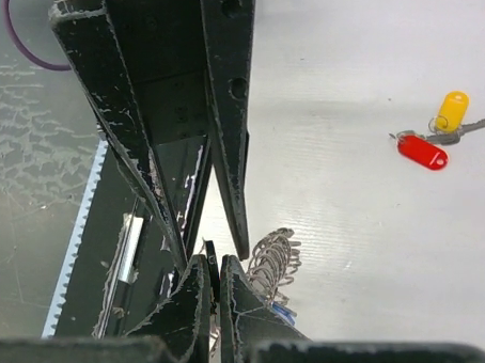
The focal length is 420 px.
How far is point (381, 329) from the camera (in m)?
0.36
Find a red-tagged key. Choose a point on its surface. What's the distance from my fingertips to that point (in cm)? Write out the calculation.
Where the fingertips would meet: at (218, 263), depth ≈ 14.9 cm
Red-tagged key: at (413, 147), depth ≈ 40.4 cm
Forward = object depth - fingertip depth = 40.4 - 14.9 = 25.5 cm
Right of the fingertips ≈ 18.8 cm
Down from the fingertips ≈ -8.3 cm
Distance = sqrt(forward^2 + right^2 + down^2) = sqrt(25.5^2 + 18.8^2 + (-8.3)^2) = 32.8 cm
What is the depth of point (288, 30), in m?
0.49
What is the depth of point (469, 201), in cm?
38.3
